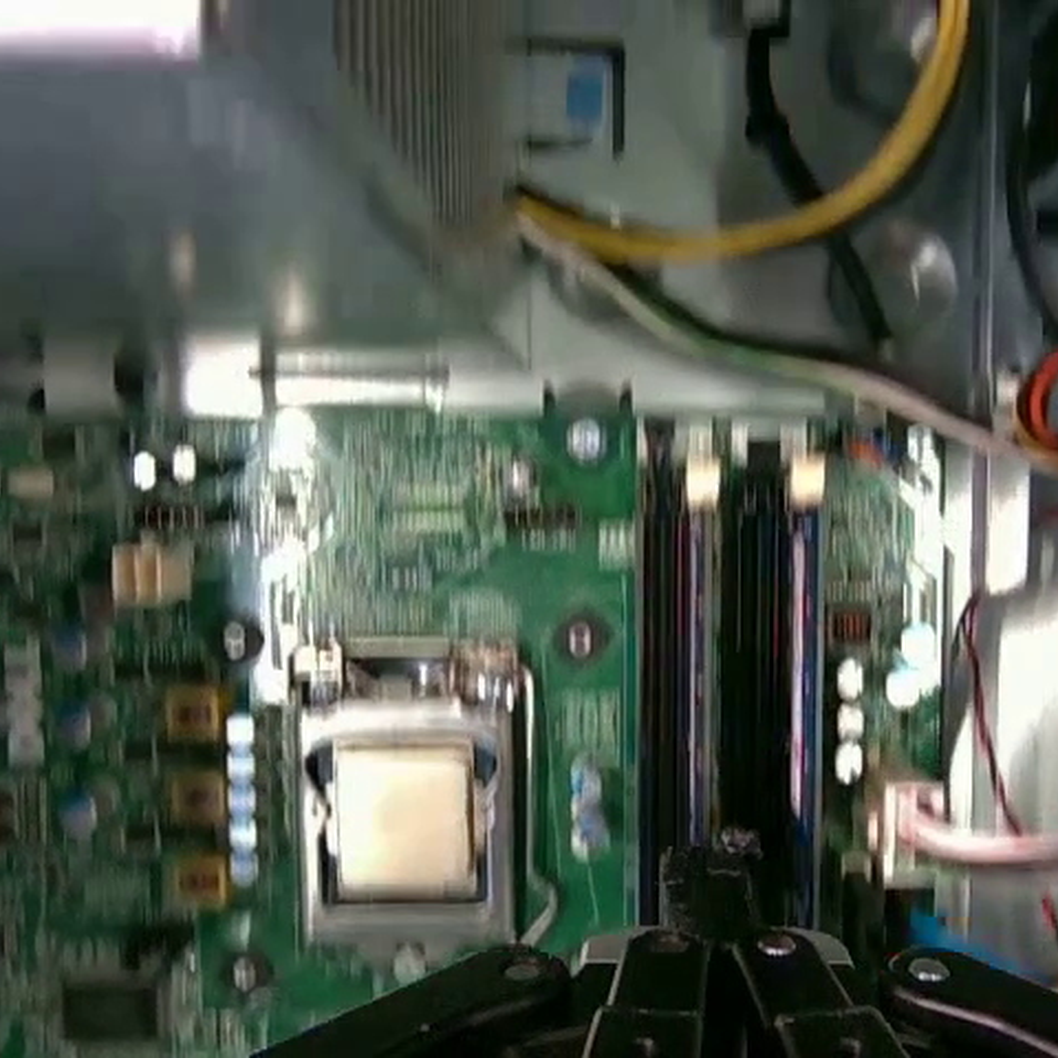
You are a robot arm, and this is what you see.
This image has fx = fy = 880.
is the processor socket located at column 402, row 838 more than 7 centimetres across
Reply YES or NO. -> NO
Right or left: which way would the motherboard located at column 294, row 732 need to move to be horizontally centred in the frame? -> right
